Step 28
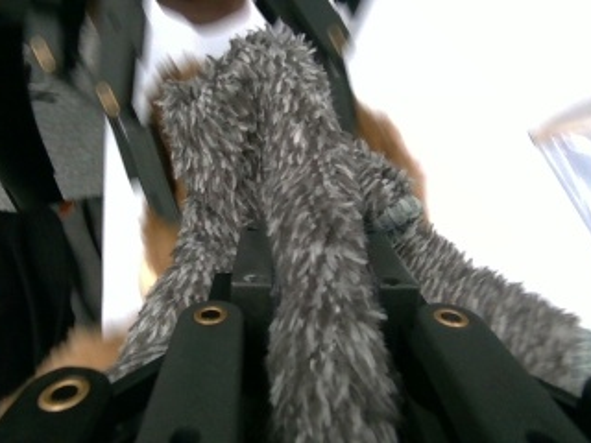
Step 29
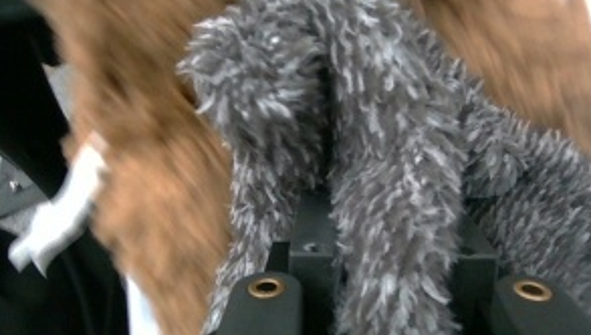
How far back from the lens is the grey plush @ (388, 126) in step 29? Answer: 7.8 cm
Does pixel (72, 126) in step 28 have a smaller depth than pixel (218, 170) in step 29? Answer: No
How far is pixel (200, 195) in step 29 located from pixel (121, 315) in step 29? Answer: 22.0 cm
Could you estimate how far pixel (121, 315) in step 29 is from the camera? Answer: 29.9 cm
